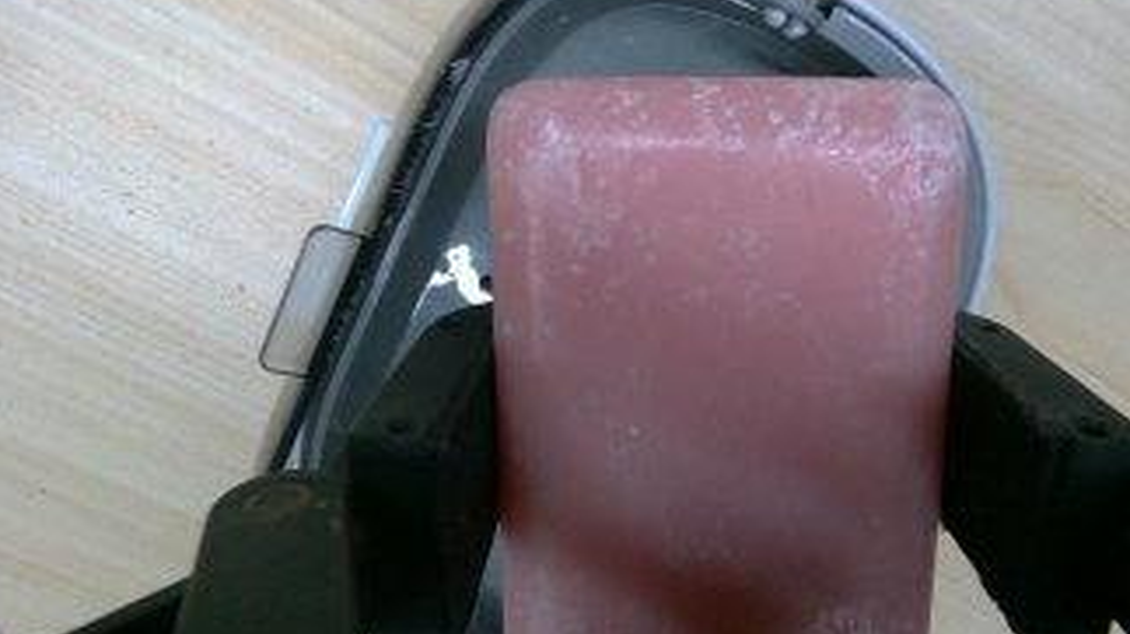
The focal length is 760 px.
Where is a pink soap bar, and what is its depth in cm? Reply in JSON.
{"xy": [725, 211], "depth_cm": 7.2}
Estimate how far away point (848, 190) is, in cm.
7.2
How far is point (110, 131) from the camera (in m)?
0.15
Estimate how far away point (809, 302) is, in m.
0.07
